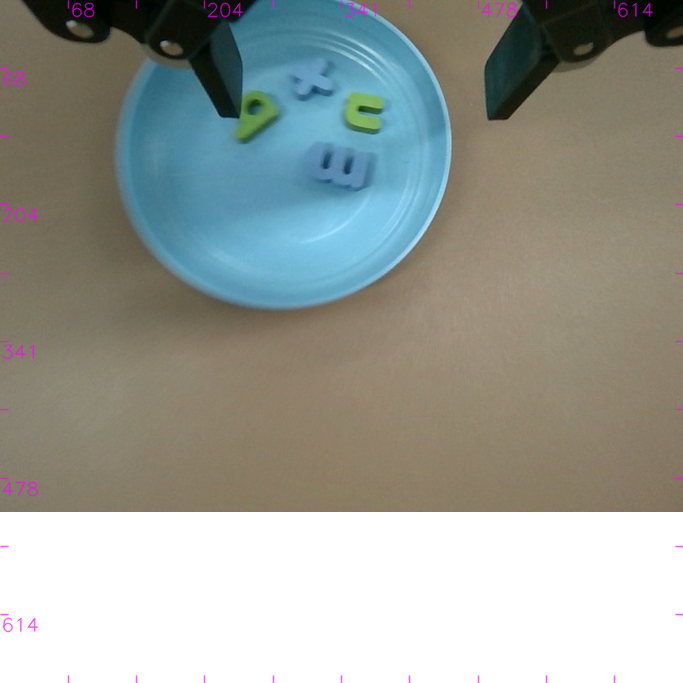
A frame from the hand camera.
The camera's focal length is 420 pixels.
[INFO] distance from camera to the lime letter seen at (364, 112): 0.275 m
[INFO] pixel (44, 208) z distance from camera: 0.274 m
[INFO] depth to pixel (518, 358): 0.258 m
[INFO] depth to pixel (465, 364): 0.258 m
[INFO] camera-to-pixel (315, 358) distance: 0.260 m
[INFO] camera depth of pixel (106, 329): 0.264 m
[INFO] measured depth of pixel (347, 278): 0.249 m
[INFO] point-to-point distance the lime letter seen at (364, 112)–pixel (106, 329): 0.220 m
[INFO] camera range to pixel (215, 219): 0.267 m
